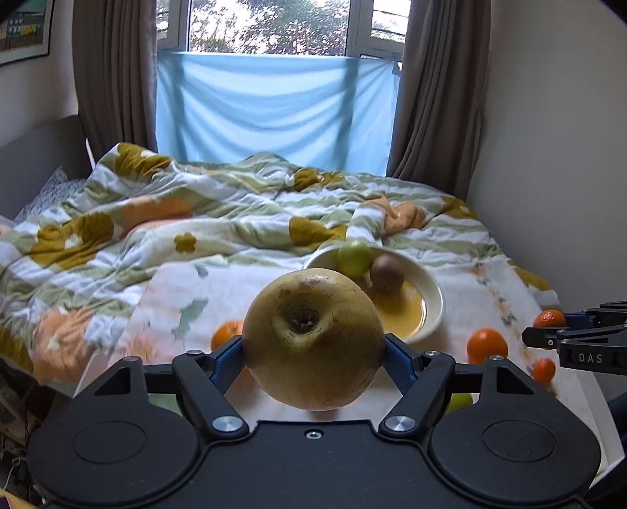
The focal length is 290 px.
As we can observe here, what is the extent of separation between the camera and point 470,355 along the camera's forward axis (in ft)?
1.04

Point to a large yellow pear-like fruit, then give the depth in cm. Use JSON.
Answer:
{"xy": [312, 340], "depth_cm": 11.1}

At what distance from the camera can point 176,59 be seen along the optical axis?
1.10m

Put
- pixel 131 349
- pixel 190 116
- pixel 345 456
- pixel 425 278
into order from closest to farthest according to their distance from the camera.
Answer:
pixel 345 456
pixel 131 349
pixel 425 278
pixel 190 116

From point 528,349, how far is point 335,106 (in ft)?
4.71

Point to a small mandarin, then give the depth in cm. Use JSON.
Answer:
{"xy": [543, 370], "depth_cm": 28.8}

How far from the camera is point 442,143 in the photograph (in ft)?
4.32

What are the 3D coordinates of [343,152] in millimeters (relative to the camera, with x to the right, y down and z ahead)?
(159, -667, 1517)

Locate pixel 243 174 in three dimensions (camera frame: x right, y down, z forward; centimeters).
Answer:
(-27.7, -38.9, 108.4)

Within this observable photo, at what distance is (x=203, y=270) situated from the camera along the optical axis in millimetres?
430

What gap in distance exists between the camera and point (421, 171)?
1416 mm

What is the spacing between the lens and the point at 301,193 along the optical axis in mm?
1123

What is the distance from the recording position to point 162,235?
2.421 feet

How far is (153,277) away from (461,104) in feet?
4.98

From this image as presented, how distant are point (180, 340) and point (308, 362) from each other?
0.27 m

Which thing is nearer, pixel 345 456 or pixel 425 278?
pixel 345 456

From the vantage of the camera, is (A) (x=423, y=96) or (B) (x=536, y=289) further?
(A) (x=423, y=96)

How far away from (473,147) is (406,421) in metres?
1.56

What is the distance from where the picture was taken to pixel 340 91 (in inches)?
51.45
